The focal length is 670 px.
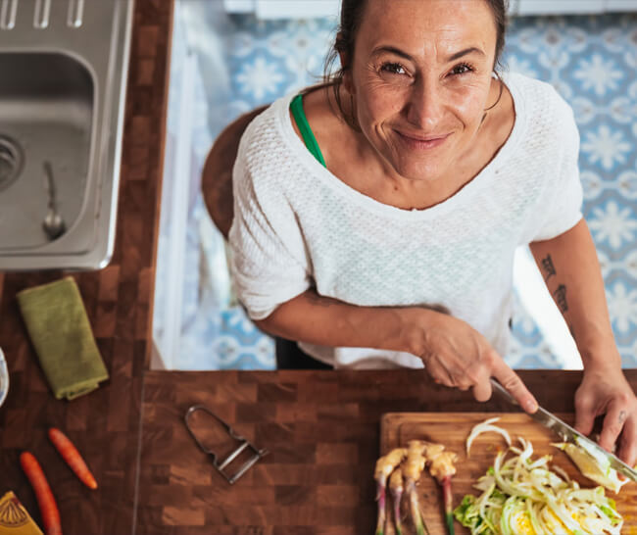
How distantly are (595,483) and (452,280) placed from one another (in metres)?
0.40

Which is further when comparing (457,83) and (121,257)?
(121,257)

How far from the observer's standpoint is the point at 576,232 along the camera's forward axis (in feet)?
4.00

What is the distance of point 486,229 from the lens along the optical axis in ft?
3.70

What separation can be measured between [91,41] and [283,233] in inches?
28.3

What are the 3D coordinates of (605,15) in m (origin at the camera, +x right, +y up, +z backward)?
(1.17, 1.03, -2.74)

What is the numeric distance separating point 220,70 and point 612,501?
1.92 m

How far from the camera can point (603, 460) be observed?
100 cm

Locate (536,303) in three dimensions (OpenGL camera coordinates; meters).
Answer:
(0.73, -0.12, -2.27)

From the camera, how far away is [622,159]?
8.19 ft

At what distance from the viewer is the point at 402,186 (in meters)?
1.08

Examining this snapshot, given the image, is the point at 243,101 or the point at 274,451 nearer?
the point at 274,451

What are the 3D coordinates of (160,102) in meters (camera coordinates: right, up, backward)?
(-0.33, 0.34, -1.40)

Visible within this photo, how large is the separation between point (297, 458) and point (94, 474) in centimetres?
34

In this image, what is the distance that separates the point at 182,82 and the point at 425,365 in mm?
1125

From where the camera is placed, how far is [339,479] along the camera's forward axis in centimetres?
108

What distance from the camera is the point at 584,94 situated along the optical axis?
8.55ft

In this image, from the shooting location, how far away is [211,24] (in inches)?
88.1

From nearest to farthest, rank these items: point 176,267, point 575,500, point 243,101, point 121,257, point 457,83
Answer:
1. point 457,83
2. point 575,500
3. point 121,257
4. point 176,267
5. point 243,101

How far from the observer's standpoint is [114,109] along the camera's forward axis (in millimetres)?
1374

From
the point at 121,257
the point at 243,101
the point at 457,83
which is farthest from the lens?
the point at 243,101

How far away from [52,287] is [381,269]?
1.96 ft

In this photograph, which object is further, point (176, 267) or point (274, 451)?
point (176, 267)
